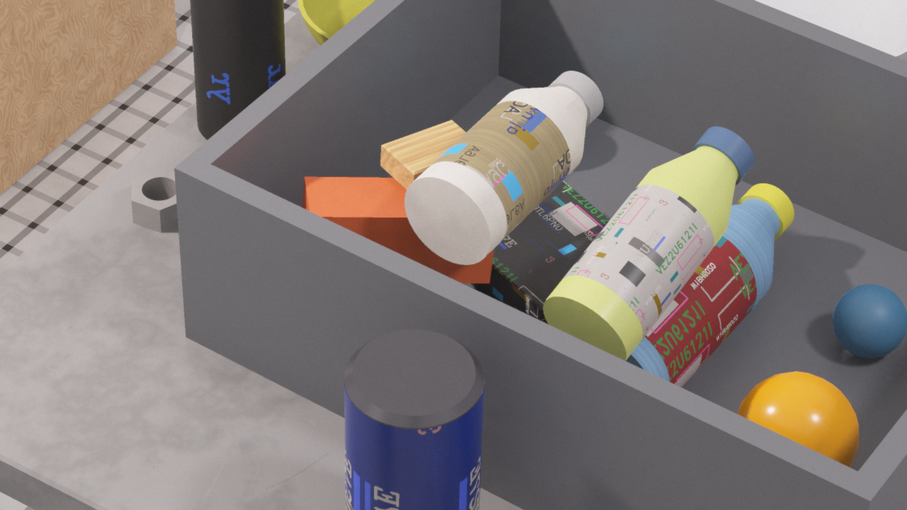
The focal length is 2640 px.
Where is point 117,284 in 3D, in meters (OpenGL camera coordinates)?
(-0.186, -0.016, -1.462)

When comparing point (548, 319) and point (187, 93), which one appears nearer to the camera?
point (548, 319)

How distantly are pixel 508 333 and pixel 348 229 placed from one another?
0.15 m

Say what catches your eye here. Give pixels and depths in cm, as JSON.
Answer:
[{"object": "nut", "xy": [149, 202], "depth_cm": 148.8}]

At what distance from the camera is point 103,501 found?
4.401ft

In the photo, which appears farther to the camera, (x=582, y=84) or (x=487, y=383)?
(x=582, y=84)

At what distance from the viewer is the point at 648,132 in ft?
5.10

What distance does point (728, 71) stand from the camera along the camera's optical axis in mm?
1492

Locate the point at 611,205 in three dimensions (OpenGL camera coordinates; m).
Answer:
(0.090, 0.028, -1.515)

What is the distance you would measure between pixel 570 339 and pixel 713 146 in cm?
15.3

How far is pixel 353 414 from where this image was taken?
1.24m

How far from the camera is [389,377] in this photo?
1239 millimetres

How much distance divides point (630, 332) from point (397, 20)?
26.5cm

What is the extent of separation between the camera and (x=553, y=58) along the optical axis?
5.142 ft

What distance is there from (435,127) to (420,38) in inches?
3.57

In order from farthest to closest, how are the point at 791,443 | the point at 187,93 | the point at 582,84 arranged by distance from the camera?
the point at 187,93
the point at 582,84
the point at 791,443

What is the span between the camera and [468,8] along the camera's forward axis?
1532 mm

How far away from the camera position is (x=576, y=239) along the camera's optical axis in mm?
1450
